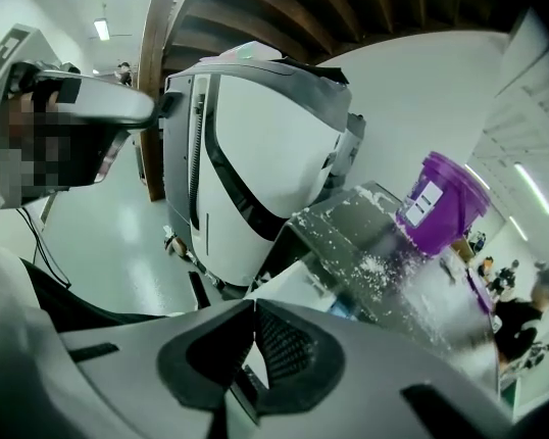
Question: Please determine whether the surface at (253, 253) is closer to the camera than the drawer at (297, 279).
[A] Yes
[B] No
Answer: [B] No

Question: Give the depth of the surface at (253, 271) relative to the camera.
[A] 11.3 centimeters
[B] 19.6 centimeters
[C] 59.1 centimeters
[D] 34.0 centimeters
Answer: [C] 59.1 centimeters

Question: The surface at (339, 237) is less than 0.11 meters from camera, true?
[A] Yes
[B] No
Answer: [B] No

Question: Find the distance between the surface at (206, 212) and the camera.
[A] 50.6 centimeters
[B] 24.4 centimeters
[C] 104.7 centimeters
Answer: [A] 50.6 centimeters

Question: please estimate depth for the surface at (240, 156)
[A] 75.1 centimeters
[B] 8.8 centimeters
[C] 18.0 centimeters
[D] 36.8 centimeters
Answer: [D] 36.8 centimeters

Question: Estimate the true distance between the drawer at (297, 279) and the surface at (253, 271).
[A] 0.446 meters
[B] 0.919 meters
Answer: [A] 0.446 meters

